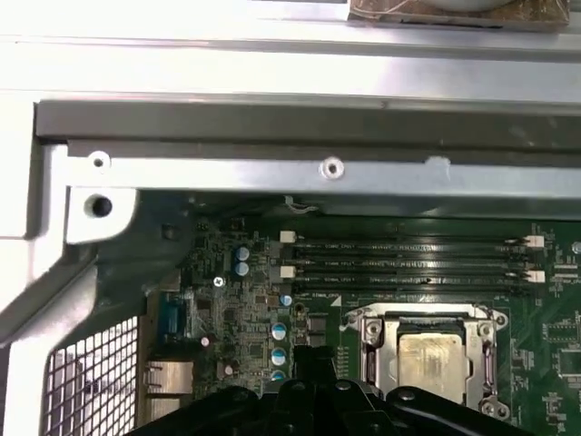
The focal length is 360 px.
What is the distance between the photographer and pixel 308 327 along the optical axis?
218mm

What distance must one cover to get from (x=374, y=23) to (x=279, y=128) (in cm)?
23.1

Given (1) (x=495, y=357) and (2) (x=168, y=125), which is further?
(1) (x=495, y=357)

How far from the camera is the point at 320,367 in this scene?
0.432 feet

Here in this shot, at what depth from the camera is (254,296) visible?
0.222m

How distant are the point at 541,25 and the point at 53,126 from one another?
1.048 ft

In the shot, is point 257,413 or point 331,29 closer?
point 257,413

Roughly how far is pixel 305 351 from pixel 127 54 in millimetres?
236

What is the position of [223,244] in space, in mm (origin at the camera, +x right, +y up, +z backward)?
(-40, -14, -224)

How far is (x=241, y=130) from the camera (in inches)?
3.00

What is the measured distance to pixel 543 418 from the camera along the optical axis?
8.69 inches

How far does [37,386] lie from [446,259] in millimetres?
212

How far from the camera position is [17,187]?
75 mm

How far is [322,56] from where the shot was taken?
25.9 cm

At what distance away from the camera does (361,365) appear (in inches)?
8.54

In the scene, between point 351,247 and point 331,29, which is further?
point 331,29

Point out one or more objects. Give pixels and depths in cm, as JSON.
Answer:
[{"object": "cpu cover", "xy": [371, 335], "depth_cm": 21.6}]

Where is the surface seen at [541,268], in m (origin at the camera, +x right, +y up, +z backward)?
(0.161, -0.030, -0.227)
